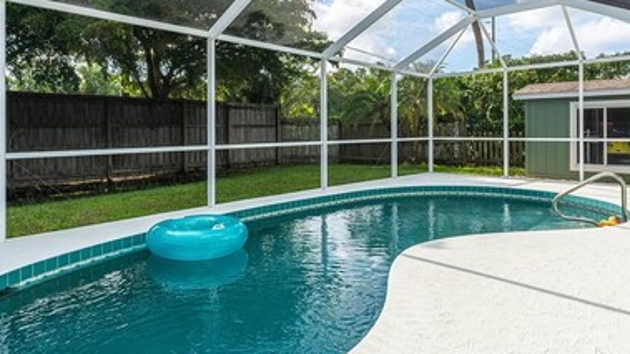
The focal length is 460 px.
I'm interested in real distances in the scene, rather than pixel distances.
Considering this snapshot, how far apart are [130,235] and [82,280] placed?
99cm

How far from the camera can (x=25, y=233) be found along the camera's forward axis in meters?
5.92

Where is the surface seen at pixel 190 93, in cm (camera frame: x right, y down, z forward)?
(-308, -207, 1120)

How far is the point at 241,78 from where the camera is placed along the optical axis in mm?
10908

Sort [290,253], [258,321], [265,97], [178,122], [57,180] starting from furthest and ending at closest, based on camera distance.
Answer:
[265,97] → [178,122] → [57,180] → [290,253] → [258,321]

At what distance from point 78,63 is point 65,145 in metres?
1.88

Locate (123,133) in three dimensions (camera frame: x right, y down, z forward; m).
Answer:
(-4.09, -0.94, 9.74)

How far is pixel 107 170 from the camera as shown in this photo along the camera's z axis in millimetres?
9483

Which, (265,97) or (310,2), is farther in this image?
(265,97)

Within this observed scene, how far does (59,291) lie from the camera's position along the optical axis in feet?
13.7

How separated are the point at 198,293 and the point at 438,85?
433 inches

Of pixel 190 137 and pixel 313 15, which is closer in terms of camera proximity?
pixel 313 15

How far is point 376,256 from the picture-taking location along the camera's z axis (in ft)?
17.2

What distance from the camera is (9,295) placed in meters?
4.00

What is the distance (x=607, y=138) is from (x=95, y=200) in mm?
10203

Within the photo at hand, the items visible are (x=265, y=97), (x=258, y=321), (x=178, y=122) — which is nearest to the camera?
(x=258, y=321)

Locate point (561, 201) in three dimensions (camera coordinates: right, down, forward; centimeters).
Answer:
(437, 41, 847)

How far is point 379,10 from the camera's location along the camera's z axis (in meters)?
7.81

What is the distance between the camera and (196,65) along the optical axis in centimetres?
1069

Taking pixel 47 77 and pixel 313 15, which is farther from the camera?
pixel 47 77

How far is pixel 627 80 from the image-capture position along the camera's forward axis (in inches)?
412

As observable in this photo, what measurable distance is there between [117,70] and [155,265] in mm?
6793

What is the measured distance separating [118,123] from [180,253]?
5.78 metres
